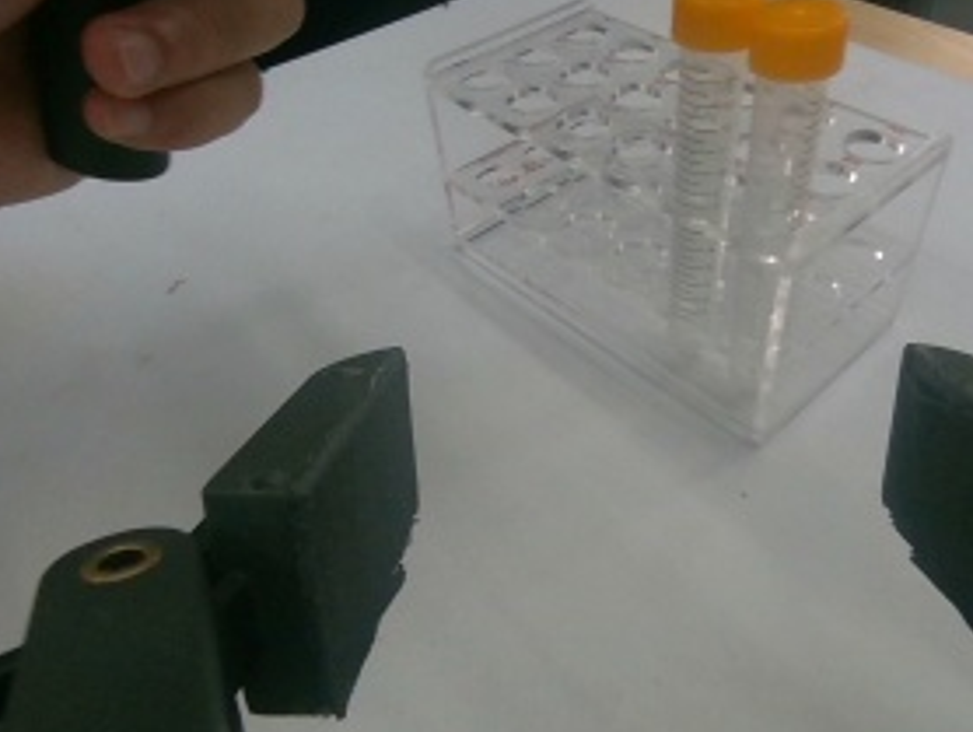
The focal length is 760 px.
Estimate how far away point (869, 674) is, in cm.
19.0
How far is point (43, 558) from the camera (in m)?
0.219
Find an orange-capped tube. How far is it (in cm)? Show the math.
Location: (708, 36)
Edge pixels: (673, 19), (754, 19)
Apparent size = 754 - 673 = 81 px
Actual size ≈ 1.8 cm
Distance = focal length · actual size / apparent size = 760 · 1.8 / 81 = 16.9 cm
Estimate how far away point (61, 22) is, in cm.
16.5
